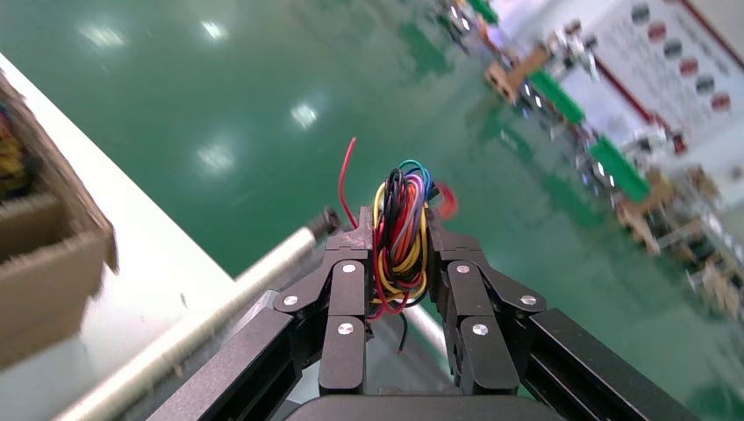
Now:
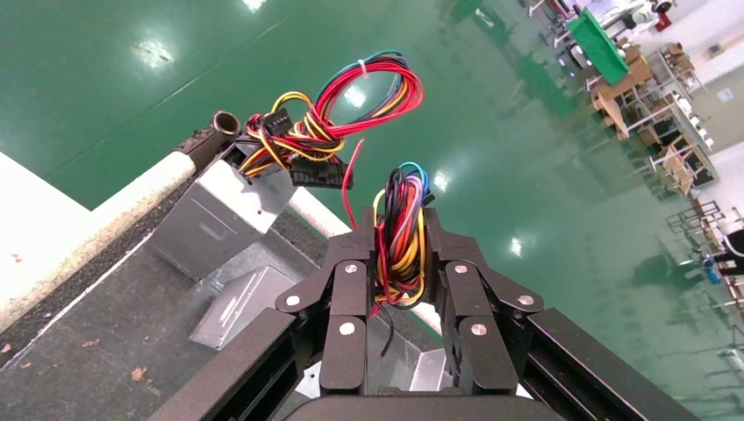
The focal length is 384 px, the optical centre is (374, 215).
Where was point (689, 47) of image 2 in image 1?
[710, 172]
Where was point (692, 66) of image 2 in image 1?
[717, 189]
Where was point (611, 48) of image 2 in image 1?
[632, 169]
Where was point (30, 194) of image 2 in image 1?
[190, 255]
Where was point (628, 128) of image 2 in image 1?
[660, 245]
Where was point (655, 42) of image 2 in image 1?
[676, 166]
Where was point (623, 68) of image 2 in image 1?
[646, 188]
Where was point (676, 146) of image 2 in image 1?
[716, 266]
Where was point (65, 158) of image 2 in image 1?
hidden
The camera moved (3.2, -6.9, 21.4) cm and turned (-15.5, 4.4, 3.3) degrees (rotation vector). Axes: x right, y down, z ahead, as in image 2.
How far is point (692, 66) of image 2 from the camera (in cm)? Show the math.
Match in image 1: (717, 189)
Lens distortion: small
With the camera's turn undone = (717, 189) rotated by (15.5, -4.4, -3.3) degrees = (681, 66)
Parallax in x = 681 - 692 = -11 px
Pixels from centre = 681 - 374 = 307 px
Depth = (focal length * move right - pixels from centre * move ahead) / parallax = (384 * 3.2 - 307 * 21.4) / (-11) = (1228.8 - 6569.8) / (-11) = -5341 / (-11) = 485.5 cm
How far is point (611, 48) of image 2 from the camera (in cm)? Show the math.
Match in image 1: (632, 169)
Lens distortion: small
With the camera's turn undone = (632, 169) rotated by (15.5, -4.4, -3.3) degrees = (603, 47)
Parallax in x = 603 - 611 = -8 px, too small to triangulate
Estimated depth ≈ 420.5 cm
